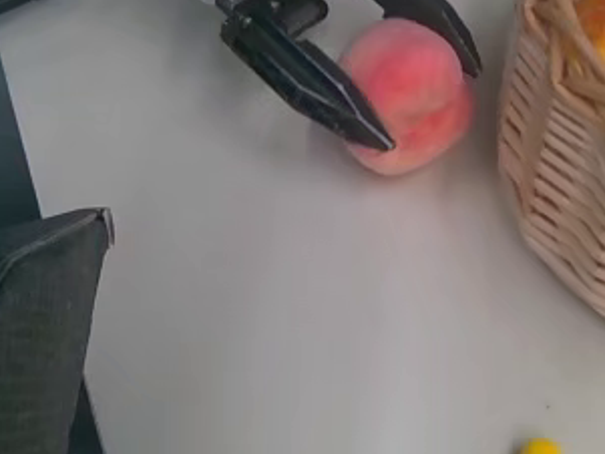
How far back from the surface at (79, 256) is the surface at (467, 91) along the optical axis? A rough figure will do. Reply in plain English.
Something like 8 inches.
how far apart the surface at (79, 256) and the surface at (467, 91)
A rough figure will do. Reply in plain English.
Roughly 9 inches in a straight line.
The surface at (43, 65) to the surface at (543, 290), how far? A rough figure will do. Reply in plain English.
Close to 10 inches.
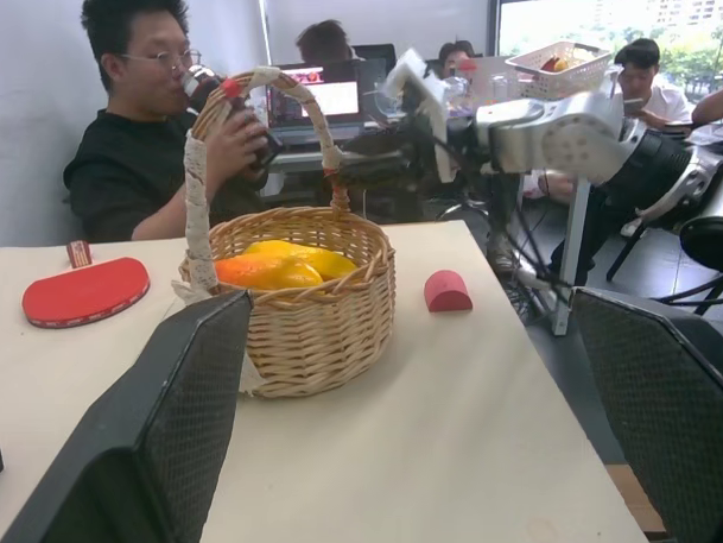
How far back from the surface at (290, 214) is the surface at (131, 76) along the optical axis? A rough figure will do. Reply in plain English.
Something like 14 inches.
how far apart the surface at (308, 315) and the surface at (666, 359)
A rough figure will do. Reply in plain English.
Roughly 12 inches in a straight line.
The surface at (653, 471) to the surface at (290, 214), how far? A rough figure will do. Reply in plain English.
Close to 19 inches.
